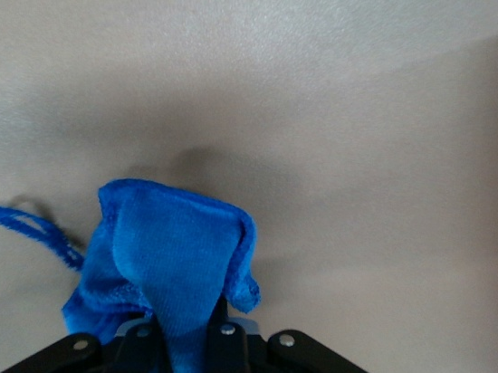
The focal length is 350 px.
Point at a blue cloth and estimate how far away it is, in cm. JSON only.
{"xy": [169, 250], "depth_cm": 13.0}
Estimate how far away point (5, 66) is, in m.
0.147
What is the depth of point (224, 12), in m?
0.142
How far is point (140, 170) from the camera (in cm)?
16.1
